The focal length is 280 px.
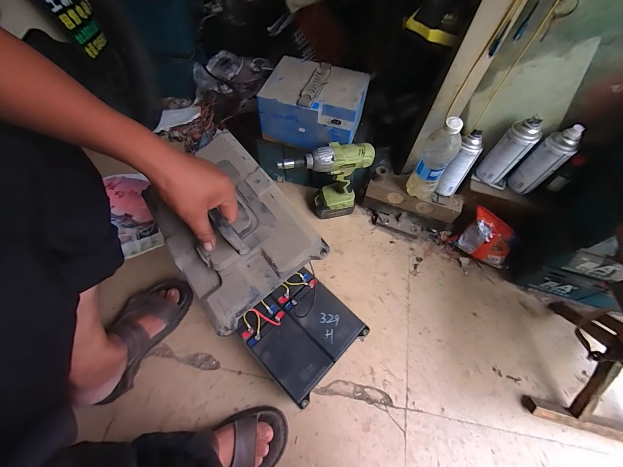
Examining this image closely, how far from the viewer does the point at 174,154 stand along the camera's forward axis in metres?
0.323

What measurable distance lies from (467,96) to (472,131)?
0.075m

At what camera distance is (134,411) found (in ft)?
1.866

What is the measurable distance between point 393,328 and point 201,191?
54.8 centimetres

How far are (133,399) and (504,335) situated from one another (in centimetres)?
85.9

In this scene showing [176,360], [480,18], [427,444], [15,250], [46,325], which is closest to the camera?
[15,250]

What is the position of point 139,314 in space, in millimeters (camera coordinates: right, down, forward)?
(-376, 178, 597)

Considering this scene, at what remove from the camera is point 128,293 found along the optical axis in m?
0.680

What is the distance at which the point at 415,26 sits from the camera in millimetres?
515

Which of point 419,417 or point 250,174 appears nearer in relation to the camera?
point 250,174

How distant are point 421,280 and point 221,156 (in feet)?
1.892

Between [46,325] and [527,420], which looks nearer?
[46,325]

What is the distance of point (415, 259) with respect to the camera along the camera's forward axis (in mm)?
762

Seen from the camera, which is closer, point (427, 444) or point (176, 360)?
point (427, 444)

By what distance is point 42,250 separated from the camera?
328 mm

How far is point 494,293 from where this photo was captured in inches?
28.70

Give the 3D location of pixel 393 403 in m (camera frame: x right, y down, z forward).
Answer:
(0.176, 0.365, 0.594)

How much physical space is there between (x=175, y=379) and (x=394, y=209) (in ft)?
2.251

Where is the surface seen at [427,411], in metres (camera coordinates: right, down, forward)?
(0.246, 0.379, 0.590)

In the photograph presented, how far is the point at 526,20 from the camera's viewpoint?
0.453 metres

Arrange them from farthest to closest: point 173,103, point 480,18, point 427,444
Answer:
point 173,103 → point 427,444 → point 480,18

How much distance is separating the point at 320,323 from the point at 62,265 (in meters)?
0.429

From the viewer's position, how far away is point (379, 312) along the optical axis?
0.688 m
